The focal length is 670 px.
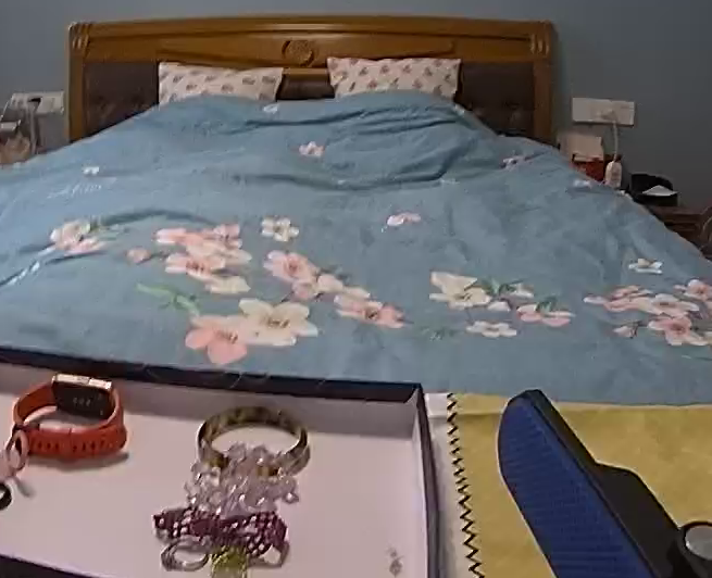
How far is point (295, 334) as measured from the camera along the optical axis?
68.5cm

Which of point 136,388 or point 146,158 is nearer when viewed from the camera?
point 136,388

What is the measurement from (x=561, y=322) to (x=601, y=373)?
15.5 cm

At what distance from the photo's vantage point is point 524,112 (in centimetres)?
224.8

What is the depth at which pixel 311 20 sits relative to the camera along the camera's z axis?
2.221m

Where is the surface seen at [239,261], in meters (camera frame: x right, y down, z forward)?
(-0.153, -0.036, 0.872)

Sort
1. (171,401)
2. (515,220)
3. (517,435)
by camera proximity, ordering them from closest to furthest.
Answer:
(517,435) < (171,401) < (515,220)

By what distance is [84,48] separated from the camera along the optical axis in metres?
2.286

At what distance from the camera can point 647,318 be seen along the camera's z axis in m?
0.812

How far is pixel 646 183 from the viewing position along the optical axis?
233.9 cm

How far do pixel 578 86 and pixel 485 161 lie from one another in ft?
2.500

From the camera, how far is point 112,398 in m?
0.373

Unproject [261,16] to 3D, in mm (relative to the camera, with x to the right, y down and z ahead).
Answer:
(-317, -971, 2233)

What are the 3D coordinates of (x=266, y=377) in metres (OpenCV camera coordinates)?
(-0.053, 0.054, 0.399)

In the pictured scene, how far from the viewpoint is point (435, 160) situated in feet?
5.826

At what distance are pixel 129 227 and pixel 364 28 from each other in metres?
1.556

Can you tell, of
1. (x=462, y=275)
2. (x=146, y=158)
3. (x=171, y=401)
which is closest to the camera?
(x=171, y=401)

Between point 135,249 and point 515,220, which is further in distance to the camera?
point 515,220

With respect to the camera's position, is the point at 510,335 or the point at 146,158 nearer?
the point at 510,335

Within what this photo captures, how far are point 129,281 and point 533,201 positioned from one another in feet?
3.133

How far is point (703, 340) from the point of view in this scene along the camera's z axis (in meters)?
0.745

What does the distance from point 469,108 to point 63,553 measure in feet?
7.017

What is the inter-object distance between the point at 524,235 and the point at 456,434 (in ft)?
2.767
